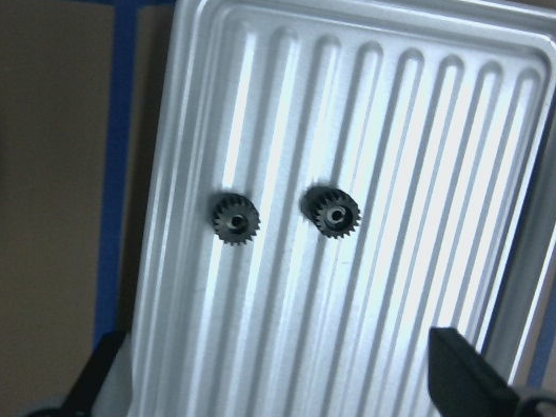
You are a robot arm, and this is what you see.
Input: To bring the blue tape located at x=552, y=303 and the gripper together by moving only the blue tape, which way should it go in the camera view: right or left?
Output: Left
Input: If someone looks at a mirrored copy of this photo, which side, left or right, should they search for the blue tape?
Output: Left
